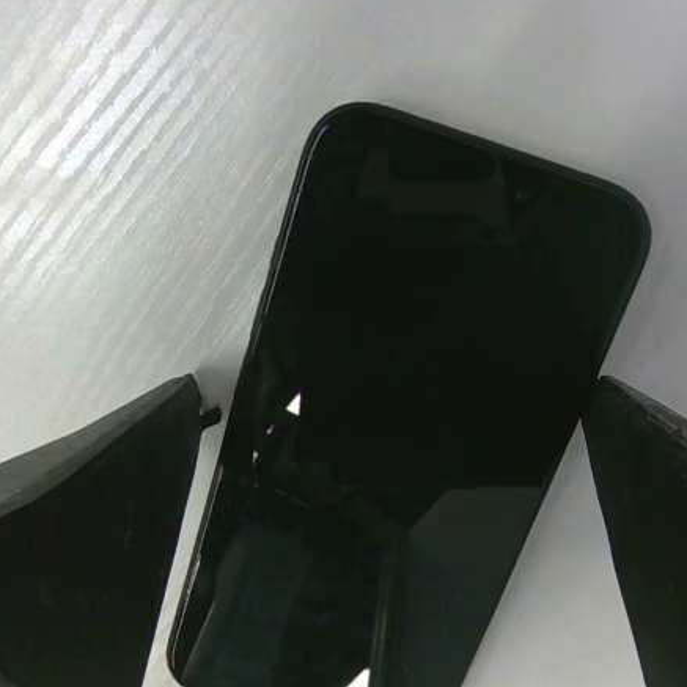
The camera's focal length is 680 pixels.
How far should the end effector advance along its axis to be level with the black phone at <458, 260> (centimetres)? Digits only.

1.4

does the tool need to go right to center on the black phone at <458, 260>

Yep.

